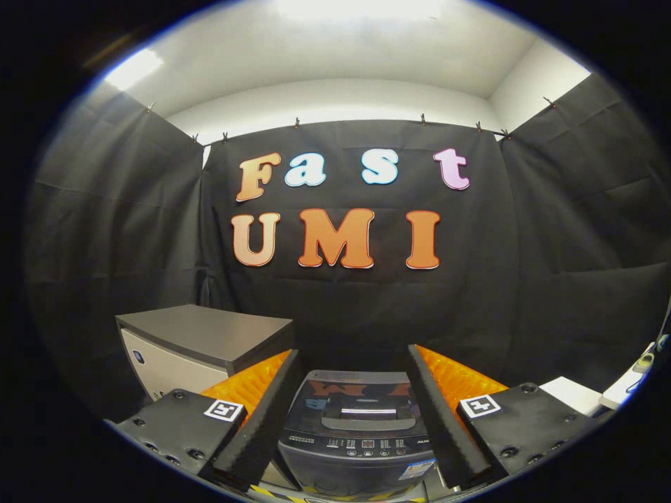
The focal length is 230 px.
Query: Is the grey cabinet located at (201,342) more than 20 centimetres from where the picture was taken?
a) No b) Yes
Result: b
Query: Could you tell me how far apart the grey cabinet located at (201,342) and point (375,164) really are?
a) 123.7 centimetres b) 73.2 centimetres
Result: a
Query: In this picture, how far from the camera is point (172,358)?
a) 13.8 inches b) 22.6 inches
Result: a
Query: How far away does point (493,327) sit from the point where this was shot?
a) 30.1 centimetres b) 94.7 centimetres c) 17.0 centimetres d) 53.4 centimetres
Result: b
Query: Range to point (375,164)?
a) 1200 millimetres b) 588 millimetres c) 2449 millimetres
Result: a
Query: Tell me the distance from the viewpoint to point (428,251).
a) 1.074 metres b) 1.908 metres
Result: a
